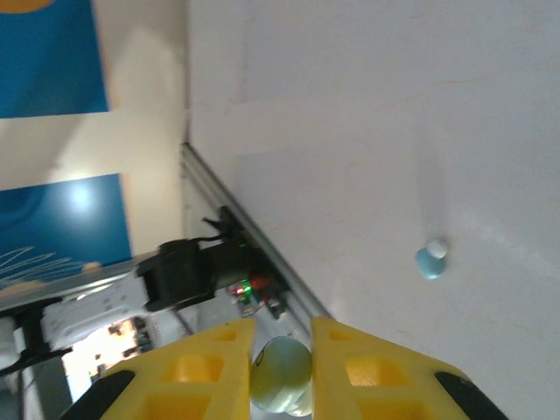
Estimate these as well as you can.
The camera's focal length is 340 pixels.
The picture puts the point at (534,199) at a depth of one hundred seventy-eight millimetres.
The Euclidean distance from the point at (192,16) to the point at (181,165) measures three hundred four millimetres.
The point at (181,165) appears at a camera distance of seven hundred thirty-two millimetres.
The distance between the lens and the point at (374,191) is two hundred seventy-three millimetres.
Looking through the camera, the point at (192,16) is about five hundred sixteen millimetres away.
